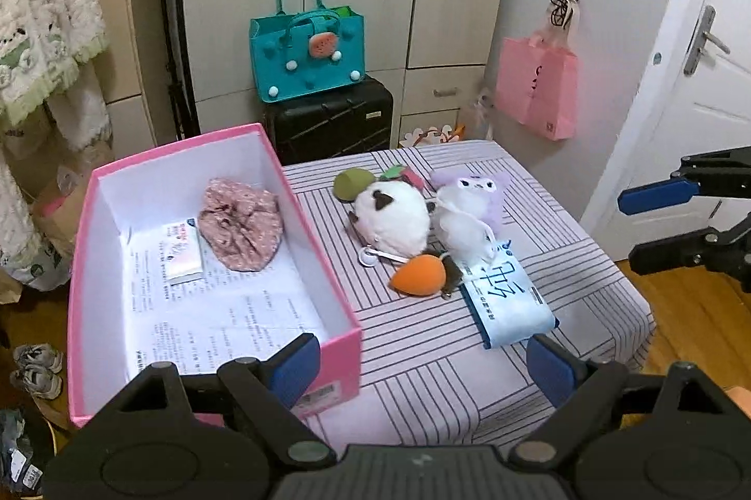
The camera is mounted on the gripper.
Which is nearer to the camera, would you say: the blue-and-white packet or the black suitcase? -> The blue-and-white packet
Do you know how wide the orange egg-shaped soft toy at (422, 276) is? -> Approx. 2.0 in
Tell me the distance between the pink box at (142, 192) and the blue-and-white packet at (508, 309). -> Approx. 15.9 in
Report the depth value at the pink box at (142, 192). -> Approx. 13.3 in
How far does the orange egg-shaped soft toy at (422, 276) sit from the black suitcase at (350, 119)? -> Approx. 28.8 in
